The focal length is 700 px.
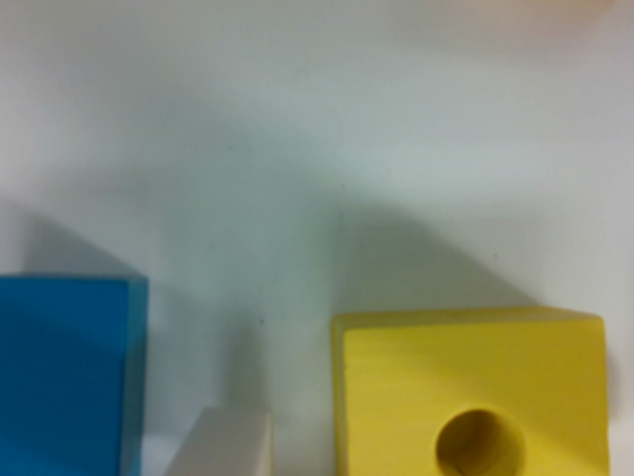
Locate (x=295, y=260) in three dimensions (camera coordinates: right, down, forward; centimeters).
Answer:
(-0.5, 0.5, 16.2)

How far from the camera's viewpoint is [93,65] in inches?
6.32

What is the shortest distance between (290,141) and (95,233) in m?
0.05

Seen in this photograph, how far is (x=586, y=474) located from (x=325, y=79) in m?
0.10

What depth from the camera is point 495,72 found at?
0.17m

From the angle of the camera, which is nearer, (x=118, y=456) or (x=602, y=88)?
(x=118, y=456)

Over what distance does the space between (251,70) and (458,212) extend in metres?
0.06

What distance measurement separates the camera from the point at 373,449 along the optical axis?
13.2 cm

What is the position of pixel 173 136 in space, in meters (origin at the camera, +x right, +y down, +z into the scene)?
(-0.033, -0.023, 0.161)

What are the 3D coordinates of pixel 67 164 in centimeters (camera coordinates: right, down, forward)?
(-5.7, -1.7, 16.0)

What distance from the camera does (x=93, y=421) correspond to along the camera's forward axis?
132 mm

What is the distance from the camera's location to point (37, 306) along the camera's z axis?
0.13 metres

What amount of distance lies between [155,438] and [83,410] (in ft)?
0.10

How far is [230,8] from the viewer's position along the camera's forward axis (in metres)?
0.16

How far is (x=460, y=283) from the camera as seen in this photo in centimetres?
16.4

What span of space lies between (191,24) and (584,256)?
10.5 cm

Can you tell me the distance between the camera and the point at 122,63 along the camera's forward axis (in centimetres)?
16.1

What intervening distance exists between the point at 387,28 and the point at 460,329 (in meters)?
0.07

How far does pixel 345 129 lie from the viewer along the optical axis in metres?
0.16

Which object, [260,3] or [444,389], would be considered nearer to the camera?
[444,389]

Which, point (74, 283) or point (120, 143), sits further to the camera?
point (120, 143)
